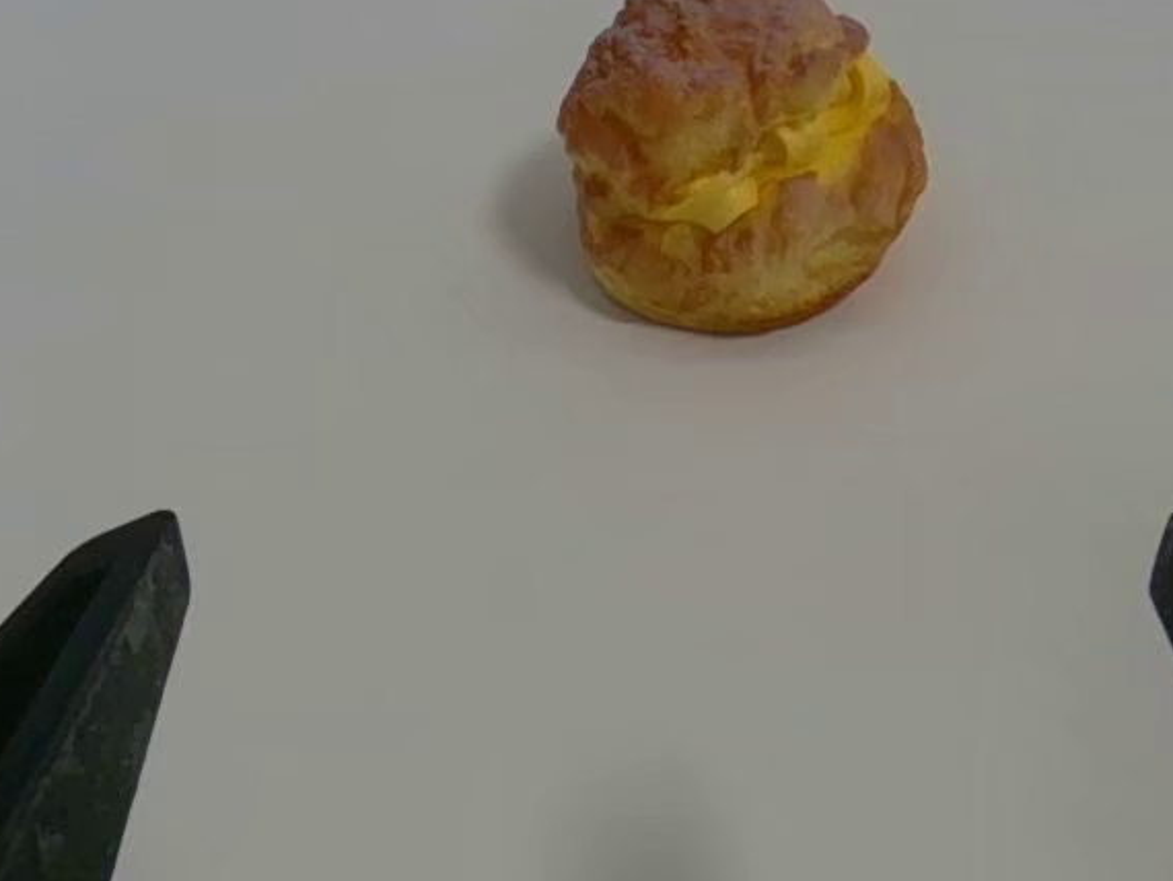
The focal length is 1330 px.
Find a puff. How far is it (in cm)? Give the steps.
Pixel: (741, 147)
Opposite edges: (627, 312), (835, 10)
Apparent size = sqrt((835 - 627)^2 + (312 - 10)^2) = 367 px
Actual size ≈ 7.3 cm
Distance = focal length * actual size / apparent size = 1330 * 7.3 / 367 = 26.5 cm
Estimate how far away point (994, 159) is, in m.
0.319
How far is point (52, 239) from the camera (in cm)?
32.3
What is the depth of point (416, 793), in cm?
22.4
